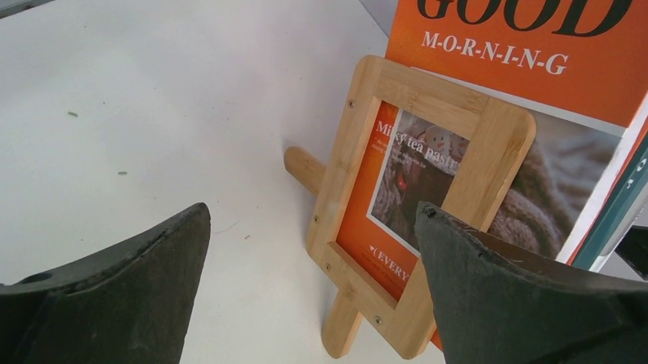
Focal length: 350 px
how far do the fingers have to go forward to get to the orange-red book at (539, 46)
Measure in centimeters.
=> 9.4 centimetres
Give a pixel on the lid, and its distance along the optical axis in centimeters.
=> not visible
